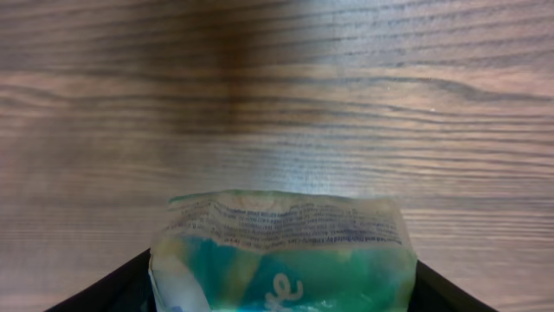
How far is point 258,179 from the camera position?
157mm

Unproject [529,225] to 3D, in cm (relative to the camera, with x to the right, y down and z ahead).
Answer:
(15.5, 4.3, 17.1)

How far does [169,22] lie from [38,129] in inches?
3.59

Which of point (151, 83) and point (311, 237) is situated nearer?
point (311, 237)

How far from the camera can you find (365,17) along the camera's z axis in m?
0.12

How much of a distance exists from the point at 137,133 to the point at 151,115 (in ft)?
0.04

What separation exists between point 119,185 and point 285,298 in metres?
0.14

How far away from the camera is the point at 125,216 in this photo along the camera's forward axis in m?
0.17

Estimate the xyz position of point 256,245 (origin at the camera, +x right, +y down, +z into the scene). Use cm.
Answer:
(-0.5, 2.1, 6.8)

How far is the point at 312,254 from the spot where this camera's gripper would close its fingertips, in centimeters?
3.3

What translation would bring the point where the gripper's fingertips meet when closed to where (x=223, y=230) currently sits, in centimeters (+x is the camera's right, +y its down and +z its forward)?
(-1.3, -1.5, -2.4)

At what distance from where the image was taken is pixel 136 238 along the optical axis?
0.18 metres

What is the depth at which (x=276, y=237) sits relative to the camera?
0.233 ft

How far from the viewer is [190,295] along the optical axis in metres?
0.06

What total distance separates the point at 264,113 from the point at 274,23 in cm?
4.0

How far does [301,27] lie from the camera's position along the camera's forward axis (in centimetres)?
12.0

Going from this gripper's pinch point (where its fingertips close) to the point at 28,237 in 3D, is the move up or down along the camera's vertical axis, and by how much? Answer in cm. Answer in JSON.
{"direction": "down", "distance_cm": 1.9}

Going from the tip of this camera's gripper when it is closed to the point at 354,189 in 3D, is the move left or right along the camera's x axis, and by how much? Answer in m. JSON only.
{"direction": "right", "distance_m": 0.044}

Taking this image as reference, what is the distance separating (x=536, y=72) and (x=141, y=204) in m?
0.21

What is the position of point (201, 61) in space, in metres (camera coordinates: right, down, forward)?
(-0.035, -0.043, 0.127)

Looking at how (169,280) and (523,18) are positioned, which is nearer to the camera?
(169,280)

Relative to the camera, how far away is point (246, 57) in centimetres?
12.6

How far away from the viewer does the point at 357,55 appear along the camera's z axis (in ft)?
0.41

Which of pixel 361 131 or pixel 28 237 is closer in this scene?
pixel 361 131

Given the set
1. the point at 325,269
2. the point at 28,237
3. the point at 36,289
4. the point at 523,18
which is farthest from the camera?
the point at 36,289

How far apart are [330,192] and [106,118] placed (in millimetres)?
124

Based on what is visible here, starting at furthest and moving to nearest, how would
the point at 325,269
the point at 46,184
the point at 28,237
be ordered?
1. the point at 28,237
2. the point at 46,184
3. the point at 325,269
